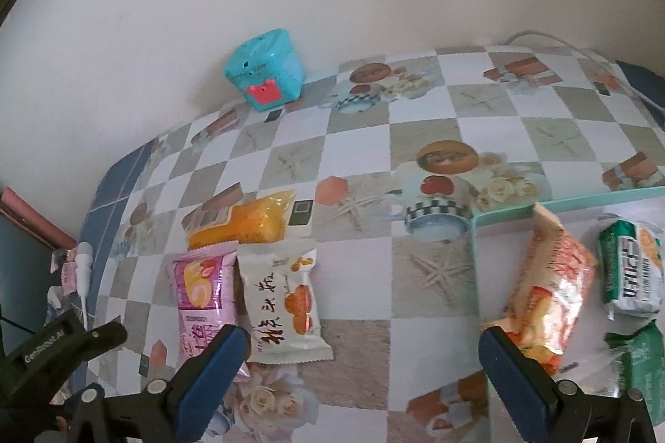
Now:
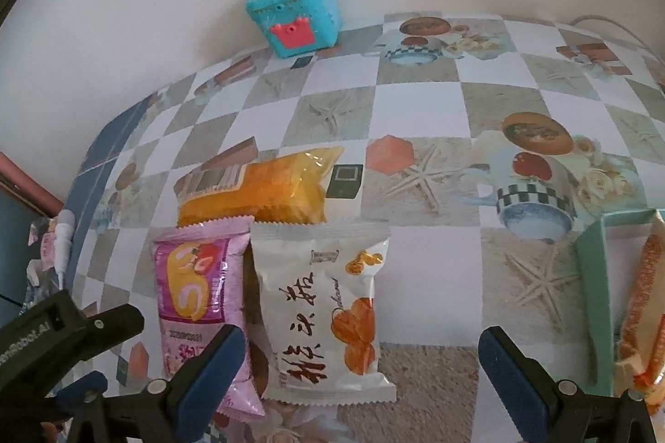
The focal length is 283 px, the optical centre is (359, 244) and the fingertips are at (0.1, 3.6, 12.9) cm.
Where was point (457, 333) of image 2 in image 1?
[374, 310]
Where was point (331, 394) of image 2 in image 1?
[289, 353]
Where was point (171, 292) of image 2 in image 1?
[187, 291]
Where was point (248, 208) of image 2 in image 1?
[235, 236]
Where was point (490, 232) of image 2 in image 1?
[399, 239]
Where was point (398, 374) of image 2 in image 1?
[334, 340]
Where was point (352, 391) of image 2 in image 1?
[302, 350]
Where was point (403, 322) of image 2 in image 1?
[336, 305]
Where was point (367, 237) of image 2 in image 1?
[304, 248]
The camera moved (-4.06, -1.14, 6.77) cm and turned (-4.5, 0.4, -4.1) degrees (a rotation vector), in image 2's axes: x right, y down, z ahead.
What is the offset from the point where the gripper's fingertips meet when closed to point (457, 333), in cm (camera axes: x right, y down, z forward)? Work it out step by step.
In image 1: (374, 310)
Lens distortion: too large to triangulate
Depth by eye ~ 12.2 cm
Right of the camera ~ 4.6 cm
Down from the camera ~ 4.2 cm
From the fingertips = (right, down, depth) - fingertips = (4.6, 4.2, 12.2) - (0.1, 3.6, 12.9) = (4.5, 0.6, -0.7) cm
Would the fingertips close on that exact spot? maybe
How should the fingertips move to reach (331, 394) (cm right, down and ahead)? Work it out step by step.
In image 1: (289, 353)
Lens distortion: noticeable, but triangulation still works here
Corrected for the turn = (289, 353) rotated by (4.5, -0.4, 4.1) degrees = (282, 323)
Parallax in y = 323 - 394 = -71 px
Pixels from centre = 323 - 244 = 79 px
Depth = (focal length * move down - pixels from centre * move ahead) / parallax = (283 * (-1.14) - 79 * 6.77) / (-71) = (-322.62 - 534.83) / (-71) = -857.45 / (-71) = 12.1 cm
Right of the camera ~ -1.3 cm
Down from the camera ~ 7.2 cm
From the fingertips = (right, down, depth) - fingertips = (-1.3, 7.2, 12.1) - (0.1, 3.6, 12.9) = (-1.4, 3.6, -0.8) cm
Would the fingertips close on that exact spot? no
